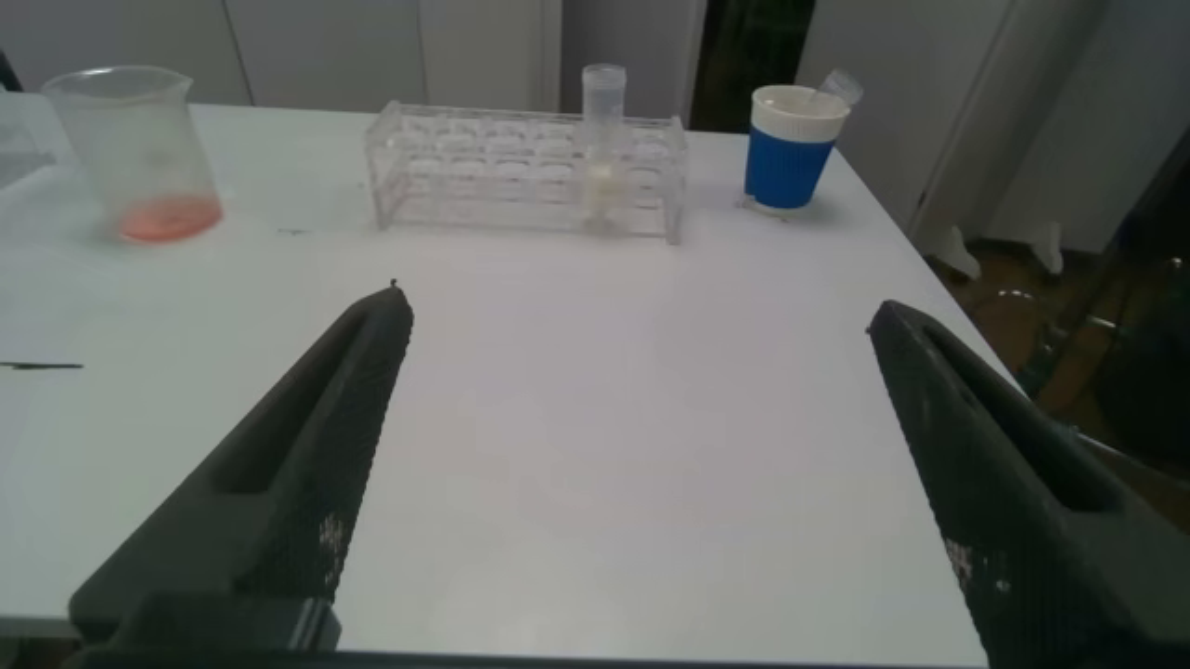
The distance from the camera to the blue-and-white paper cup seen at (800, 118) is 463 mm.
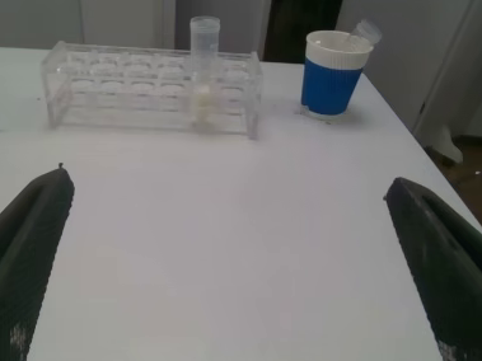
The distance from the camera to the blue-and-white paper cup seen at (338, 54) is 462 mm.
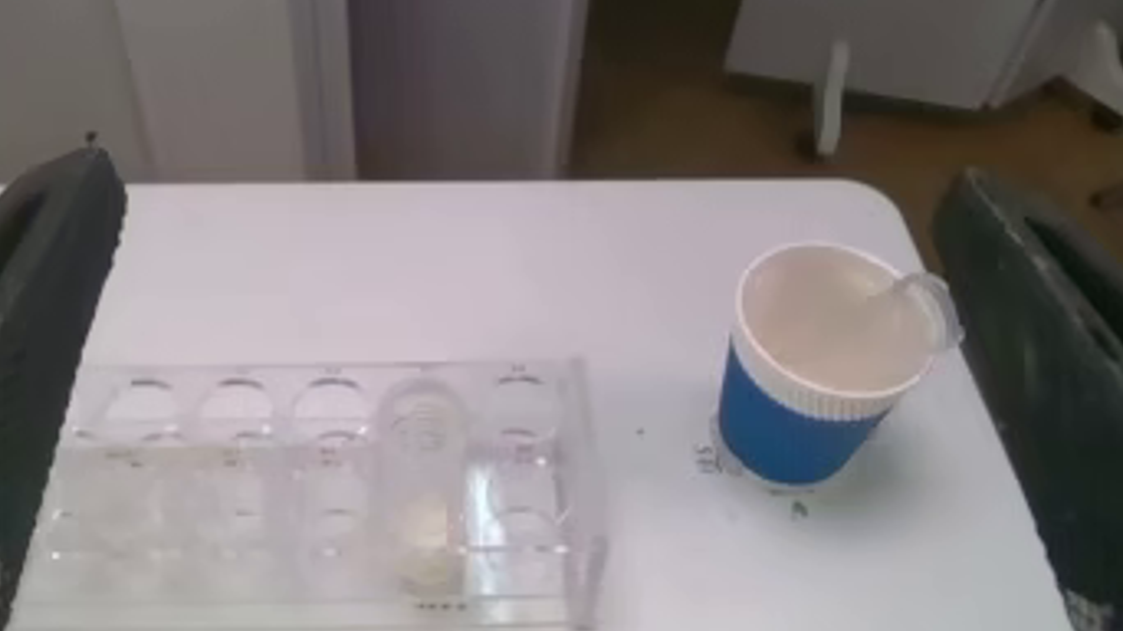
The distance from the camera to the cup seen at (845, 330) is 422 mm.
